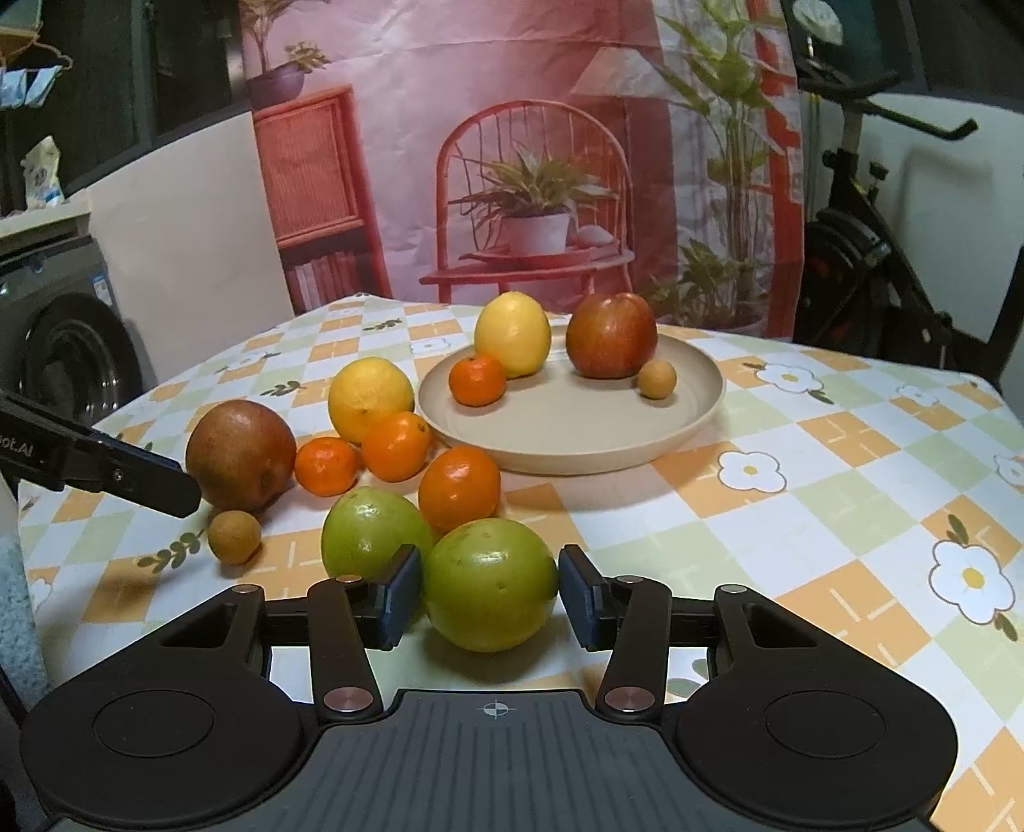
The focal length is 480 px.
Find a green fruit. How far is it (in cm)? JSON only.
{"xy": [488, 576], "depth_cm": 13.1}
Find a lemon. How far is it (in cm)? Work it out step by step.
Position in the image: (513, 328)
Opposite edges: (484, 308), (545, 358)
Span in the image = √((545 − 484)² + (358 − 308)²) = 79 px
Actual span ≈ 5.8 cm
Distance from the camera = focal length × actual span ÷ span in the image = 480 × 5.8 ÷ 79 = 35.2 cm
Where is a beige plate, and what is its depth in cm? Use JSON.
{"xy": [560, 423], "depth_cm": 29.2}
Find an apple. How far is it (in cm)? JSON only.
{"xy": [613, 330], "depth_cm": 30.6}
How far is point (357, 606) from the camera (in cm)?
10.0
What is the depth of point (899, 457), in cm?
21.5
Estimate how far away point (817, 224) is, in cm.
95.7
